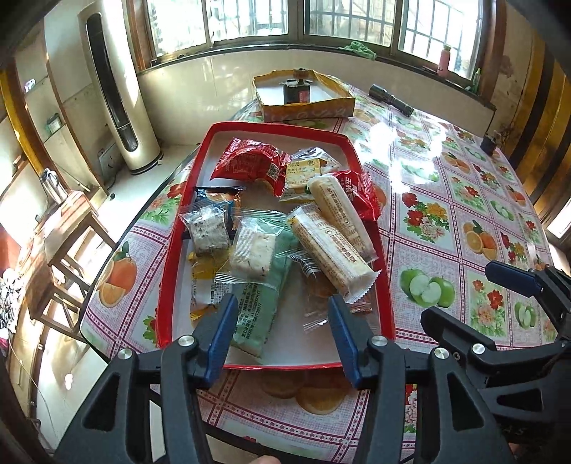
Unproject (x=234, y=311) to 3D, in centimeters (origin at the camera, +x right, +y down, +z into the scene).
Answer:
(-2.5, 3.6, 10.8)

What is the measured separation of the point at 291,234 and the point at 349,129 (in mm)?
282

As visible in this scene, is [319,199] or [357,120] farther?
[357,120]

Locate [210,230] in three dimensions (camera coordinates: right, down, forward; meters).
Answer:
(-0.064, -0.010, 0.186)

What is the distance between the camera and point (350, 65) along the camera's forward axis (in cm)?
91.9

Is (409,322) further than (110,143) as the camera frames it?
No

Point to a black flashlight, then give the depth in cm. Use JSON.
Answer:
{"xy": [391, 100], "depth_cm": 51.8}

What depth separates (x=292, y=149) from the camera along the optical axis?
285 millimetres

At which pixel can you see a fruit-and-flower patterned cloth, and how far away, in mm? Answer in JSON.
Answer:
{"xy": [446, 221], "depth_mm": 280}

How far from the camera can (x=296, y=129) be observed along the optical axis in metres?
0.28

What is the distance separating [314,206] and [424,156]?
360 mm

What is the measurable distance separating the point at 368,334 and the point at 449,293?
0.730ft

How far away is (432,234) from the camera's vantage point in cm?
26.7

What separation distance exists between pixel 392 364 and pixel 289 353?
0.13 metres

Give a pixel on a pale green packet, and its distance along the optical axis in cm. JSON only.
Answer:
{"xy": [264, 303], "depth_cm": 17.1}

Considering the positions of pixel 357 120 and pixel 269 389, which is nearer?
pixel 269 389

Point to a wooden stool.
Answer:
[68,243]

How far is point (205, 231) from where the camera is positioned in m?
0.18

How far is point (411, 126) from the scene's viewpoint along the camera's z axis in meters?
0.47

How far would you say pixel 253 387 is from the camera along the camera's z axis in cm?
16.4

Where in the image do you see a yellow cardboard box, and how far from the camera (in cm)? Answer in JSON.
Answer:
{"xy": [307, 111], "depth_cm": 35.3}

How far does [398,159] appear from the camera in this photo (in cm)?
36.0

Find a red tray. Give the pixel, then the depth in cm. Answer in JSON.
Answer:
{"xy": [384, 286], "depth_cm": 19.3}
